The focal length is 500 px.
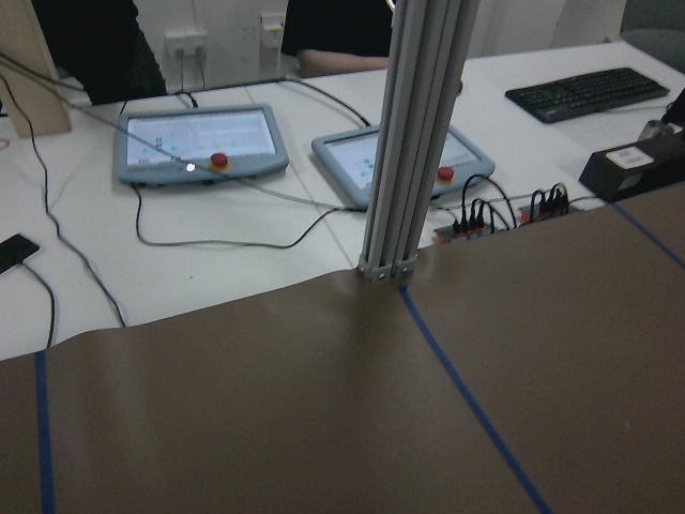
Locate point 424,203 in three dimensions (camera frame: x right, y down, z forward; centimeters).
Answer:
(9.0, -6.1, 54.7)

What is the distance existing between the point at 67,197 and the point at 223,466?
59.9cm

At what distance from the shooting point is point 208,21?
2.18 m

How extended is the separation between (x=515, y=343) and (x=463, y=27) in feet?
1.13

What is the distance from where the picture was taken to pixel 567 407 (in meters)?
0.52

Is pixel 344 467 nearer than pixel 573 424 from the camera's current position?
Yes

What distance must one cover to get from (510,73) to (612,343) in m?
0.93

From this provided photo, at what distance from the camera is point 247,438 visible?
46.9 cm

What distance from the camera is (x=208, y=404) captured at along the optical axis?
49.0 centimetres

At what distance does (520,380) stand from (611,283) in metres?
0.22

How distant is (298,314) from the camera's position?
22.49 inches

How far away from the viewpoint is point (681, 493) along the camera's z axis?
0.47m

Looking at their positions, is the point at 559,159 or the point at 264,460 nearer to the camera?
the point at 264,460

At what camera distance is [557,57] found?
1391 millimetres

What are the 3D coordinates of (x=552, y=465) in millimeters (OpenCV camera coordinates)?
(201, 197, 475)

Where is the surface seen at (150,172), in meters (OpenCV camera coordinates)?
(-0.329, -0.147, 0.850)

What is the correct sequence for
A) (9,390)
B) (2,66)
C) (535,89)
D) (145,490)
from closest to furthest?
(145,490)
(9,390)
(2,66)
(535,89)

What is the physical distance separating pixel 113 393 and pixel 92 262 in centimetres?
31.6

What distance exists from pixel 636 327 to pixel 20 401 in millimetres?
678

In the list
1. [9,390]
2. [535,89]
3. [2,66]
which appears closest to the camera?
[9,390]

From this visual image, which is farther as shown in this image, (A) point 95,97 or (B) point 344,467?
(A) point 95,97

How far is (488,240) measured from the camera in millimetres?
684

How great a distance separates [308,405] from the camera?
1.630 feet
